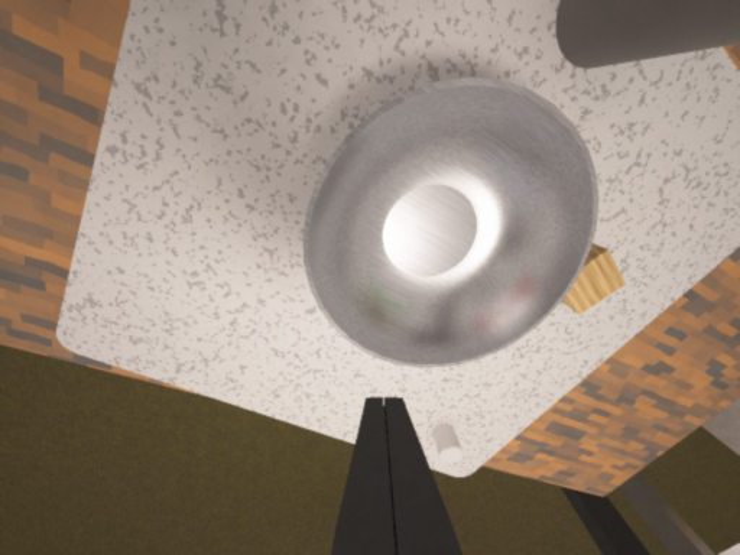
**Question:** Say the depth of the bowl near (450, 223).
**Answer:** About 8.2 inches

**Question:** what is distance of the cube near (594, 281) to the camera
**Answer:** About 7.8 inches

**Question:** Is the point at (341, 20) nearer the camera than the cylinder near (447, 442), or is it the reverse?
**Answer:** The point at (341, 20)

**Question:** Which has more distance from the camera: the point at (590, 526) or the point at (259, 359)?
**Answer:** The point at (590, 526)

**Question:** Say whether the point at (474, 39) sits closer to the lens than the point at (626, 201) does. Answer yes or no.
**Answer:** Yes

**Question:** Give me the depth of the point at (360, 104).
**Answer:** About 6.8 inches

